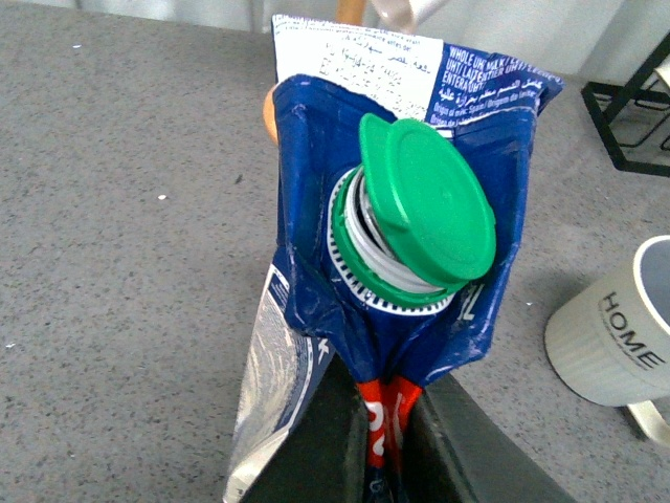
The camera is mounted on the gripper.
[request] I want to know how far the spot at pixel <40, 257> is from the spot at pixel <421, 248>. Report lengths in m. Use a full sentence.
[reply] The distance of the spot at pixel <40, 257> from the spot at pixel <421, 248> is about 0.307 metres.
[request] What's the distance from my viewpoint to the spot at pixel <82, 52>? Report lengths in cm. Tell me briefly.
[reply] The depth of the spot at pixel <82, 52> is 40.7 centimetres.
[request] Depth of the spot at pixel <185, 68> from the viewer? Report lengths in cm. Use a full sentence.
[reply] In camera coordinates, the spot at pixel <185, 68> has a depth of 41.6 centimetres.
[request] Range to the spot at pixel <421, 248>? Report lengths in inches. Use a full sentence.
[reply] Along the camera's viewing axis, the spot at pixel <421, 248> is 2.5 inches out.
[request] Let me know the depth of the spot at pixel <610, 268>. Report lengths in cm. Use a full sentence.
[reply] The distance from the camera to the spot at pixel <610, 268> is 35.6 centimetres.
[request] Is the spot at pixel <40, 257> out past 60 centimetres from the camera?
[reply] No
